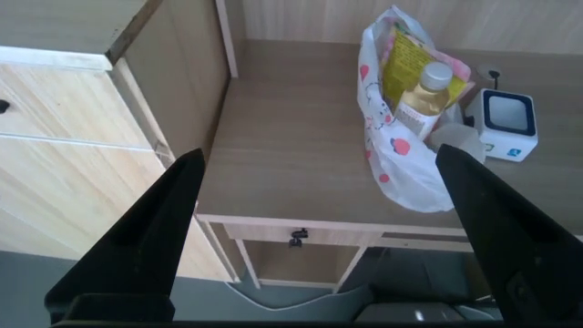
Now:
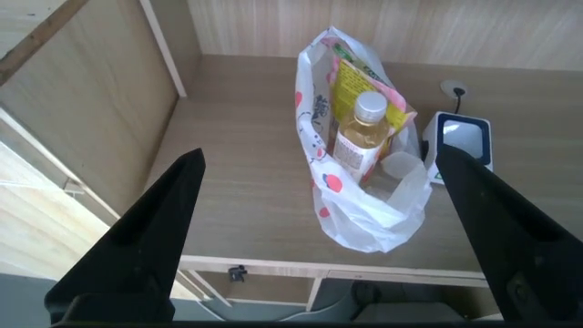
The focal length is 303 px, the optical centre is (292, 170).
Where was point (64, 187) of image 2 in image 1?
[155, 148]
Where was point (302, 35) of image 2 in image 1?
[346, 21]
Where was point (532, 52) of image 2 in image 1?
[564, 37]
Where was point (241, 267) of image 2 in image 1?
[304, 230]
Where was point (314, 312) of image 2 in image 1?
[339, 294]
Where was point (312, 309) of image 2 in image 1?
[340, 290]
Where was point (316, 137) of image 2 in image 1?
[383, 105]
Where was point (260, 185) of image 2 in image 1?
[318, 156]
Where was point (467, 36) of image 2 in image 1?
[503, 22]
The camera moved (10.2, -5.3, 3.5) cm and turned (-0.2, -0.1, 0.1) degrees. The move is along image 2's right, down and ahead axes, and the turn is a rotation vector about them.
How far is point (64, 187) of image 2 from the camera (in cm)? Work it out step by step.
Match in image 1: (155, 148)
Lens distortion: small
Without the rotation = (155, 148) rotated by (0.2, 0.1, -0.1) degrees = (156, 147)
Disparity in x = 156 - 64 = 92 px
Pixels from centre = 156 - 292 = -136 px
Depth = (focal length · move right - pixels from centre · move ahead) / disparity = (303 · 10.2 - (-136) · 3.5) / 92 = (3090.6 - (-476)) / 92 = 3566.6 / 92 = 38.8 cm
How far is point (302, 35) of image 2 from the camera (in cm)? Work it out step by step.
Match in image 1: (346, 21)
Lens distortion: small
Without the rotation = (346, 21) rotated by (0.2, 0.1, -0.1) degrees = (346, 20)
Disparity in x = 346 - 302 = 44 px
Pixels from centre = 346 - 292 = 54 px
Depth = (focal length · move right - pixels from centre · move ahead) / disparity = (303 · 10.2 - 54 · 3.5) / 44 = (3090.6 - 189) / 44 = 2901.6 / 44 = 65.9 cm
